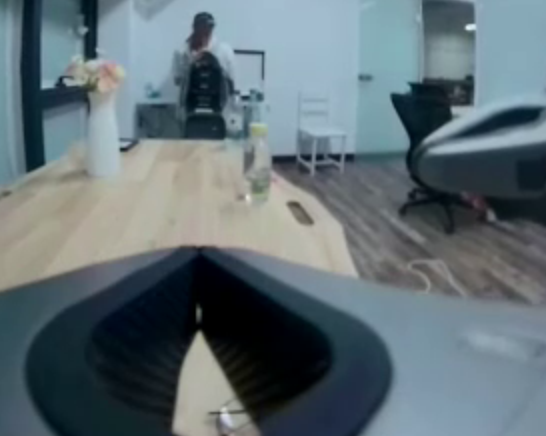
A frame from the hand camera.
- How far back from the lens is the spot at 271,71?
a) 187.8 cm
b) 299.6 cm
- b
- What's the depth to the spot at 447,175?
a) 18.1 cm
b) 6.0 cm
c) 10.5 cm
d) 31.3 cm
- a
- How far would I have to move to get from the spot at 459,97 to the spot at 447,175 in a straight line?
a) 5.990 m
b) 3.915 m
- b
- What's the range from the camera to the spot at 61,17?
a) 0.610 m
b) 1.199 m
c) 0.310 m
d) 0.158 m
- b
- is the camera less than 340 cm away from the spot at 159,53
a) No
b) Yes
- b
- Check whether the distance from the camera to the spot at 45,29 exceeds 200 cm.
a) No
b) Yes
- a
